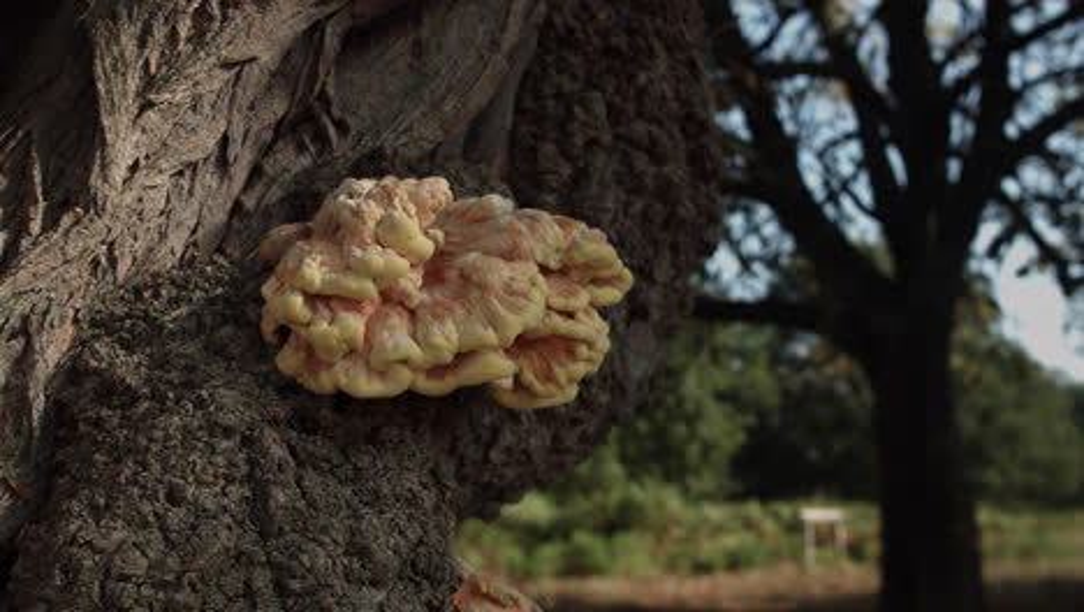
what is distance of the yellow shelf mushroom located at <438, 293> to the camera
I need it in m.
1.075 meters
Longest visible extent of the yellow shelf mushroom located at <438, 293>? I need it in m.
0.300 meters
